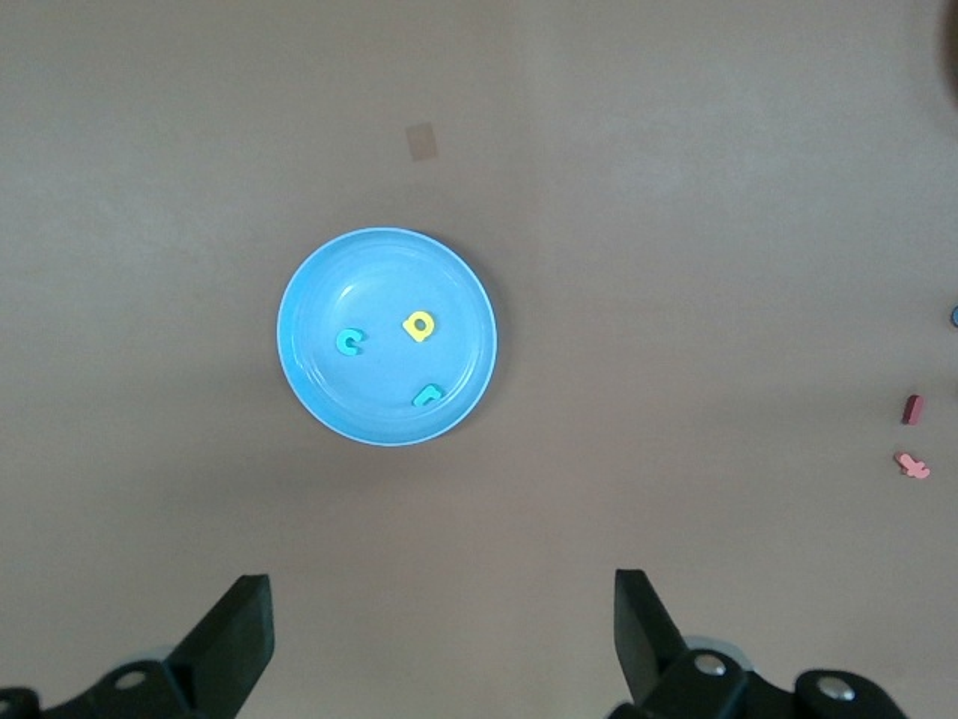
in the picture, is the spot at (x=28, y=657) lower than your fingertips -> Yes.
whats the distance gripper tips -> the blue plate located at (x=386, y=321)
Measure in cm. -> 39.2 centimetres.
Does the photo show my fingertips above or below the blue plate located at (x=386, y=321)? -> Below.
